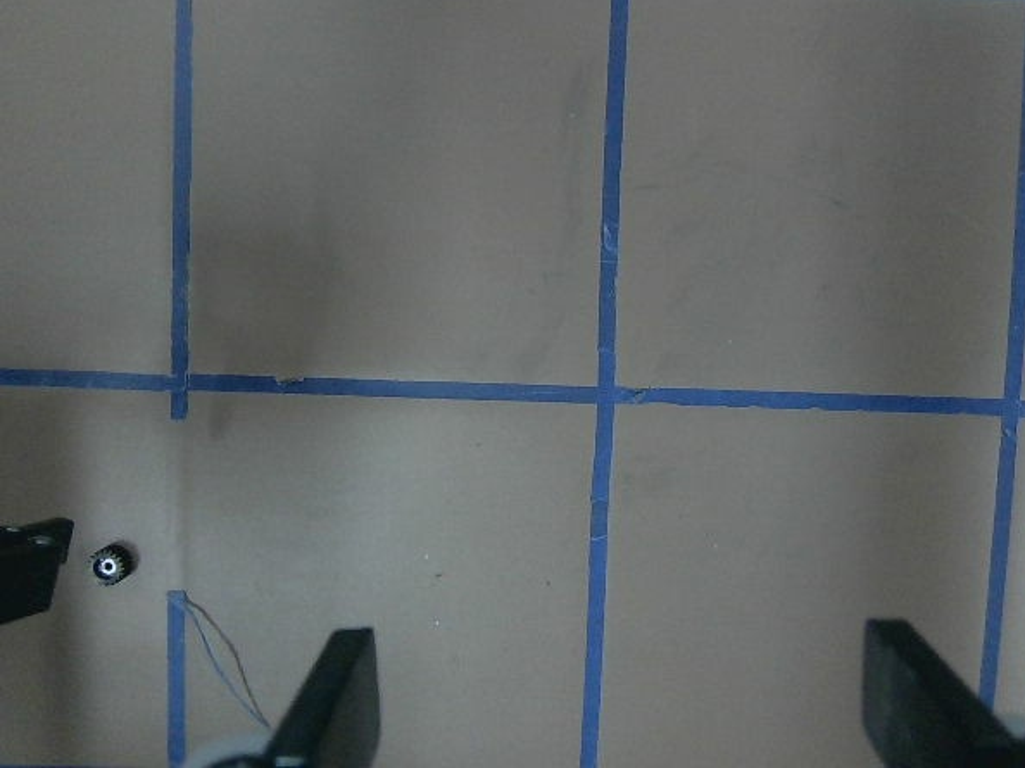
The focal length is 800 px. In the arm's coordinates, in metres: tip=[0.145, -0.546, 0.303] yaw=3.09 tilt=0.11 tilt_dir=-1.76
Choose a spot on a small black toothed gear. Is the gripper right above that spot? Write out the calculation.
Small black toothed gear: at (113, 561)
Going straight down, the gripper lands at: (570, 451)
Offset right in the picture ~ -0.264 m
Offset up in the picture ~ -0.058 m
Picture right, in the arm's axes = (cos(yaw), sin(yaw)) = (cos(3.09), sin(3.09)) = (-0.999, 0.052)
Picture up, in the arm's axes = (-sin(yaw), cos(yaw)) = (-0.052, -0.999)
Move = offset right * picture right + offset up * picture up = -0.264 * (-0.999, 0.052) + (-0.058) * (-0.052, -0.999) = (0.267, 0.044) m
Goal = tip + move = (0.145, -0.546) + (0.267, 0.044) = (0.412, -0.502) m
Distance to move = sqrt(0.267**2 + 0.044**2) = 0.271 m
Lined up (within 0.02 m)? 0.271 >= 0.02, so no
